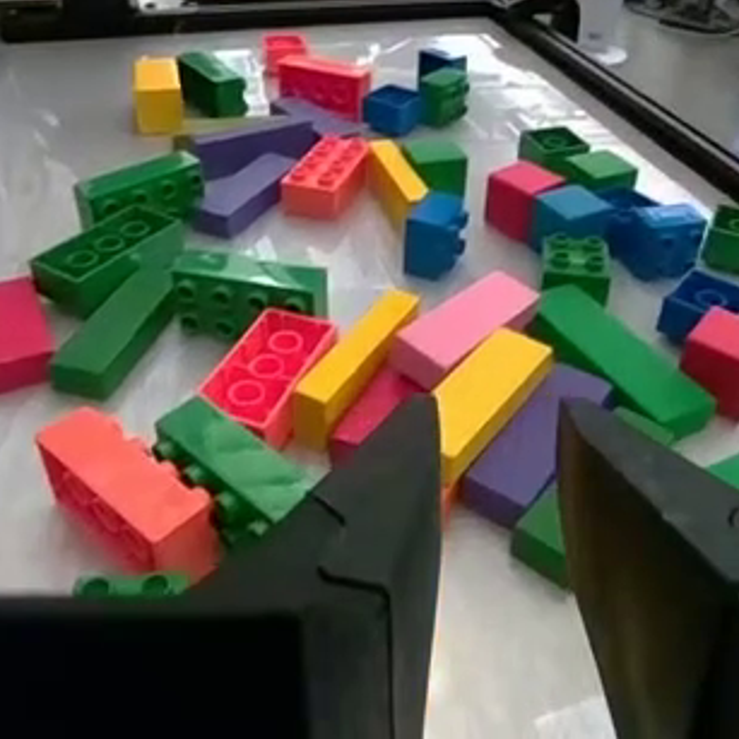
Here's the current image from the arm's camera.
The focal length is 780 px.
How long does the green block at x=87, y=265 measure from end to end? Measure in cm.
7.2
Where along the depth axis is the long red block at x=119, y=489, counting from the camera? Measure in cm.
23.5
Can you see whether the purple block at x=511, y=475 or the green block at x=87, y=265 is farther from the camera?
green block
